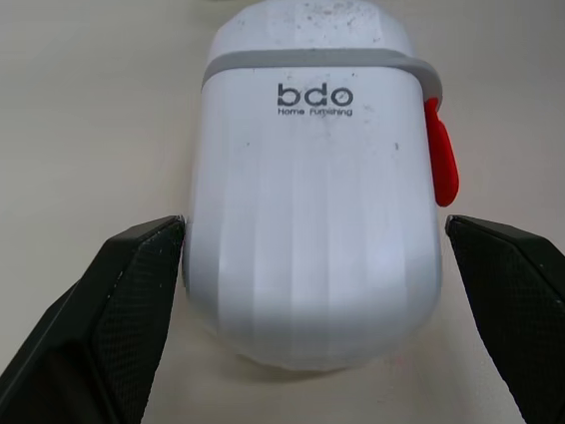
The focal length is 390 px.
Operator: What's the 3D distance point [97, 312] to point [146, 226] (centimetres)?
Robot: 3.2 centimeters.
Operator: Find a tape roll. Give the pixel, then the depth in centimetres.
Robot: No tape roll in view.
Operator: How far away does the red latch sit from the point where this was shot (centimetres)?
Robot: 11.0 centimeters.
